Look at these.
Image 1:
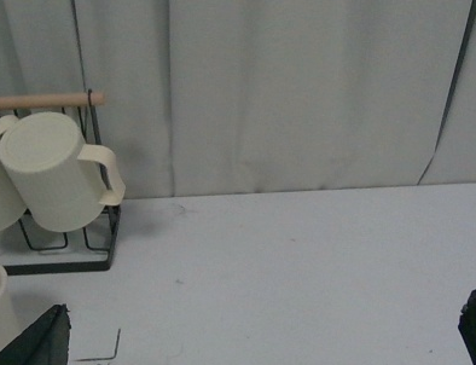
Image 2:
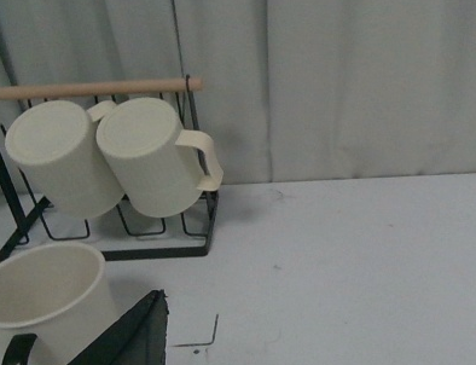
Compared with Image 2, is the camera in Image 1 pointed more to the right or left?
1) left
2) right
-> 2)
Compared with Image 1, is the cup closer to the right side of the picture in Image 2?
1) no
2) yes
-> 2)
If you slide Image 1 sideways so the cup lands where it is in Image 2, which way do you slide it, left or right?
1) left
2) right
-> 2)
